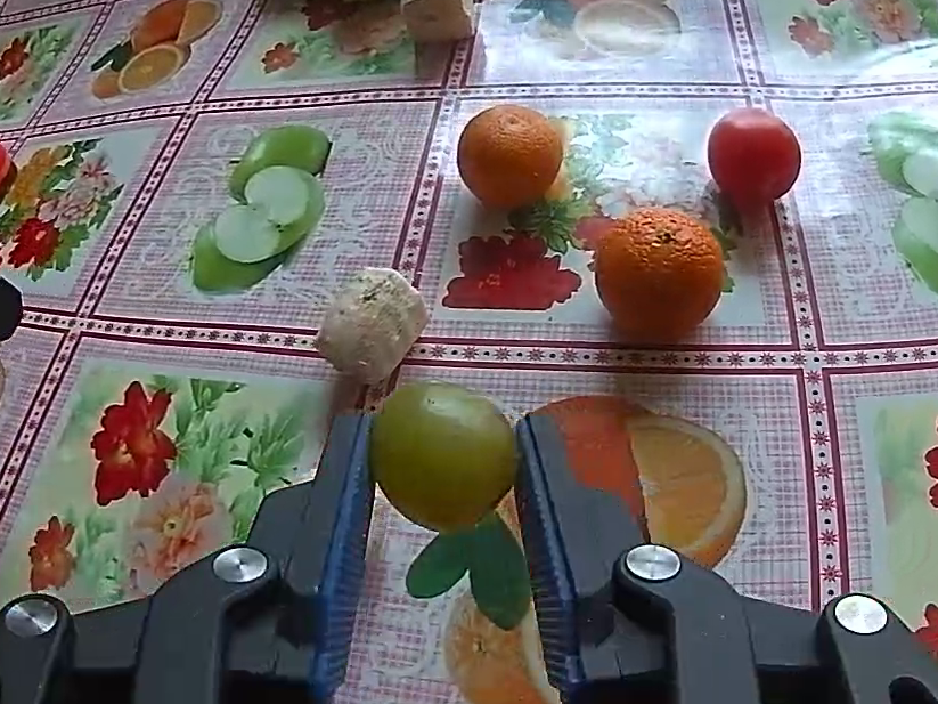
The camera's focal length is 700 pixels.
[request] If image x increased to the left instead, would the x of the red tomato at (752, 152) minus the x of the small orange at (512, 152) be negative or positive?
A) positive
B) negative
[reply] B) negative
[request] If the green fruit at (442, 445) were moved to exactly where the red tomato at (752, 152) is, would it look smaller in the photo?
A) yes
B) no
[reply] A) yes
[request] If a robot mixed up left and right and fetched what it thought was the right one of the red tomato at (752, 152) and the small orange at (512, 152) in this image, which would it bring, the small orange at (512, 152) or the red tomato at (752, 152)?
A) the small orange
B) the red tomato
[reply] A) the small orange
[request] Does `assert z(the green fruit at (442, 445)) <= z(the small orange at (512, 152))` pass, with z the distance along the camera's optical axis?
A) yes
B) no
[reply] A) yes
